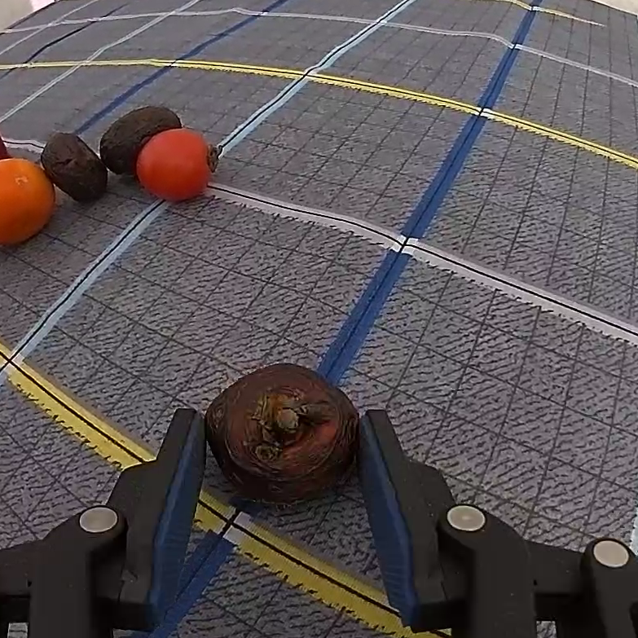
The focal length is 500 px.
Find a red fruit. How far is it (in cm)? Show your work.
Location: (176, 163)
Opposite edges: (163, 199), (186, 128)
Span in the image = √((186 - 163)² + (199 - 128)²) = 75 px
Real span ≈ 3.1 cm
Distance from the camera = focal length × real span / span in the image = 500 × 3.1 / 75 = 20.7 cm
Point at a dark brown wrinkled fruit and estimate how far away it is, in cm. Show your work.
Location: (280, 432)
Opposite edges: (224, 472), (344, 395)
Span in the image = √((344 - 224)² + (472 - 395)²) = 143 px
Real span ≈ 3.4 cm
Distance from the camera = focal length × real span / span in the image = 500 × 3.4 / 143 = 11.9 cm
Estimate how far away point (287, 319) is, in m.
0.158
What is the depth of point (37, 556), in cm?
6.6
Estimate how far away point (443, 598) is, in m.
0.063
